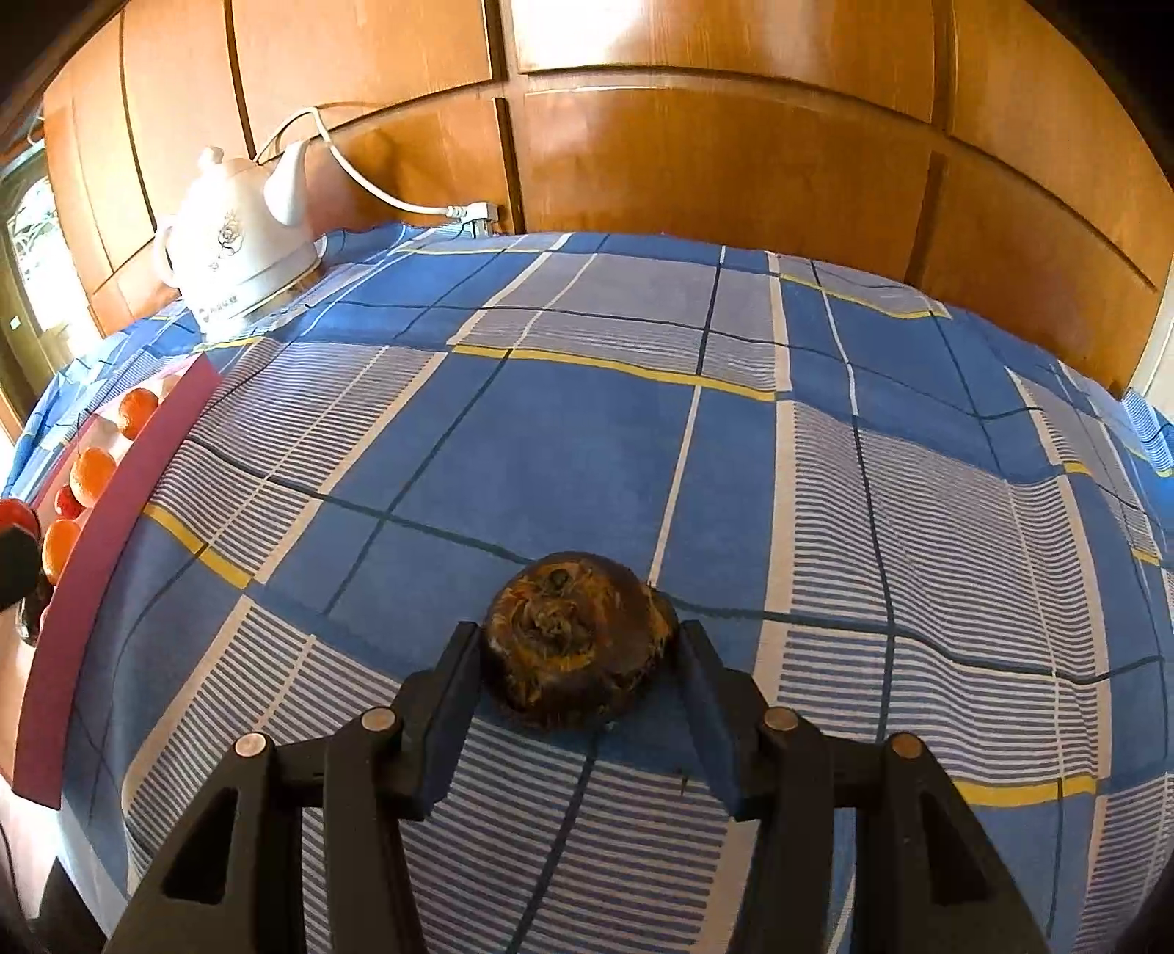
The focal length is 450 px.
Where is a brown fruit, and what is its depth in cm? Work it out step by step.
Pixel: (576, 639)
Endpoints: (513, 708), (627, 568)
Apparent size = √((627 - 513)² + (708 - 568)²) = 181 px
Actual size ≈ 4.4 cm
Depth = focal length × actual size / apparent size = 450 × 4.4 / 181 = 10.9 cm
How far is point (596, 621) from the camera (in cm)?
10.3
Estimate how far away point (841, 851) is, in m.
0.07
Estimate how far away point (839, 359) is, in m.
0.20
